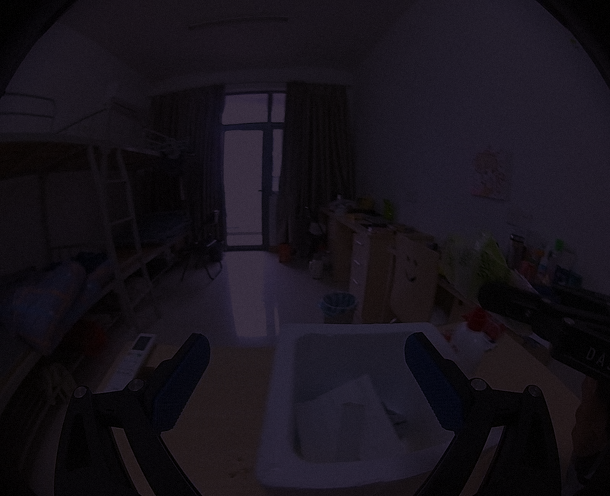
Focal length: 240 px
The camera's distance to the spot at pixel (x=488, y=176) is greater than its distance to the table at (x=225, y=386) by 67 centimetres.
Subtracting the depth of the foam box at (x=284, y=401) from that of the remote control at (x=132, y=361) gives 17 centimetres.
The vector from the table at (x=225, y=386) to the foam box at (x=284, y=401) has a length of 25 centimetres.
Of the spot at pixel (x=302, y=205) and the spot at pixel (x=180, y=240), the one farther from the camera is the spot at pixel (x=302, y=205).
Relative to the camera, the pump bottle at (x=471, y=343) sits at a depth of 24 centimetres.
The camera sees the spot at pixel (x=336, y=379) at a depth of 25 centimetres.
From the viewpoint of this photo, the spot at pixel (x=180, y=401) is 7 centimetres away.
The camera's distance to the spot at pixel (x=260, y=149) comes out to 329 centimetres.
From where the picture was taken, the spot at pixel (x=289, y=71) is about 278 centimetres away.
